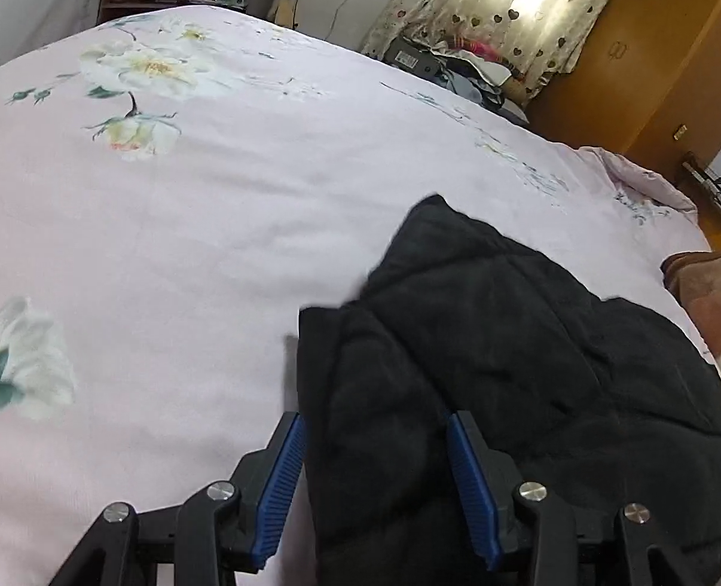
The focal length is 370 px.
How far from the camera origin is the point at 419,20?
52.70 inches

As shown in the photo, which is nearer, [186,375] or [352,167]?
[186,375]

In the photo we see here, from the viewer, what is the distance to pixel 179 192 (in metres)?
0.222

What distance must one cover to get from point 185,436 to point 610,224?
877mm

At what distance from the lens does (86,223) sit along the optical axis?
6.73 inches

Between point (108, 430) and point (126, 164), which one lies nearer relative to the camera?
point (108, 430)

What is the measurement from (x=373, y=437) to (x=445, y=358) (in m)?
0.037

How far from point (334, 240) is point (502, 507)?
8.63 inches

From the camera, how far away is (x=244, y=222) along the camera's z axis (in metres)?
0.232

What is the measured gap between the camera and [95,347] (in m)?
0.137

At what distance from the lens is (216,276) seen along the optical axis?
0.641 ft

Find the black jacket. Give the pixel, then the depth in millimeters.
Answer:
(511, 356), 122 millimeters

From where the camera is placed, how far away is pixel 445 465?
9.7cm

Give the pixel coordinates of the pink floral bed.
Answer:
(152, 249)

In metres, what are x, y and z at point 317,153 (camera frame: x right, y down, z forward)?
(-0.041, -0.132, 0.332)

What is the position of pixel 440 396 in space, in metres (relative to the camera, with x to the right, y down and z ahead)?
(0.026, 0.034, 0.115)

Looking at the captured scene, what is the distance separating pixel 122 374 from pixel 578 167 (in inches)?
48.60

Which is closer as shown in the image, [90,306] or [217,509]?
[217,509]

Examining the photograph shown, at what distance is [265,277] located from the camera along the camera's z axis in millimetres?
211
